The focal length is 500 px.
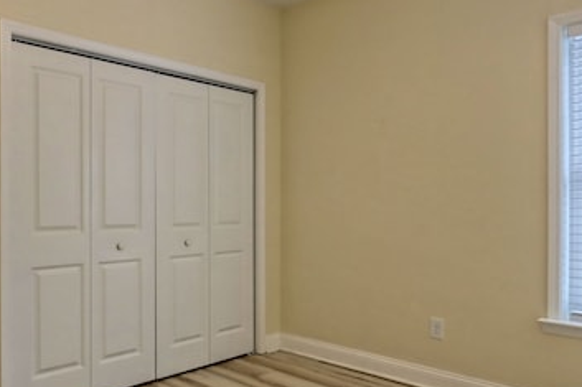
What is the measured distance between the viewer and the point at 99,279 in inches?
113

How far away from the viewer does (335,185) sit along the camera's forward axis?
3728mm

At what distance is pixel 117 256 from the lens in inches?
118

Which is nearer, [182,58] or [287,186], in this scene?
[182,58]

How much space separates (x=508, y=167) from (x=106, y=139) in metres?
2.34

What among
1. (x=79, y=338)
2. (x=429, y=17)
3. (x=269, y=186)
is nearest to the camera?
(x=79, y=338)

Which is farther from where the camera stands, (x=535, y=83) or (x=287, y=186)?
(x=287, y=186)

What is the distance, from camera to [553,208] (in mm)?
2808

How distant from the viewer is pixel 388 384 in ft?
10.7

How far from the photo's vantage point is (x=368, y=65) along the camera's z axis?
3567 mm

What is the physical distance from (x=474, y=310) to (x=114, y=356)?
7.18 ft

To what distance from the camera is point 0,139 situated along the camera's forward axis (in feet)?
7.90

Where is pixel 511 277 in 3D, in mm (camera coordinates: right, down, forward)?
(1227, 478, 2942)

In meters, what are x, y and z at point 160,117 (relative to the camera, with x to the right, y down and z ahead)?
(-0.87, -0.50, 3.24)

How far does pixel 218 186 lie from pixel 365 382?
1.68 m

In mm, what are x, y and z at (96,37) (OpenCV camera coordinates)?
(-1156, -924, 2856)

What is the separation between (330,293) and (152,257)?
136 centimetres

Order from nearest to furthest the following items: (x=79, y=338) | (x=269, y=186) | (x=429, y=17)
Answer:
1. (x=79, y=338)
2. (x=429, y=17)
3. (x=269, y=186)

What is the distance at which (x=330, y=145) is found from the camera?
12.3 ft

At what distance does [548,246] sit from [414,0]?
172 centimetres

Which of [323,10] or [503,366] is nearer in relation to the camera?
[503,366]

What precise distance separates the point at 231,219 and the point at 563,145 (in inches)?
84.6

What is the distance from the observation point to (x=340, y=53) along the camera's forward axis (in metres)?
3.72
